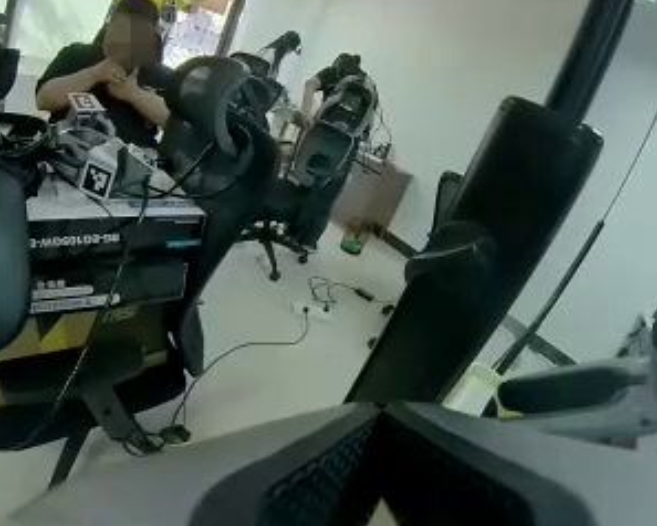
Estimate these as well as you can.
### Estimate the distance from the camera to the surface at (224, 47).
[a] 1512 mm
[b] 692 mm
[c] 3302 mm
c

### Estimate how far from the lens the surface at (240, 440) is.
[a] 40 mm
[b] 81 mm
b

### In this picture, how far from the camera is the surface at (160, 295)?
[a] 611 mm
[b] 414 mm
a

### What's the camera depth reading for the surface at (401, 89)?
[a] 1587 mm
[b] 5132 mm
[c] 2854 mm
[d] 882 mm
c

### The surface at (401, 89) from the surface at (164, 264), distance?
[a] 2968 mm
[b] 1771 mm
a

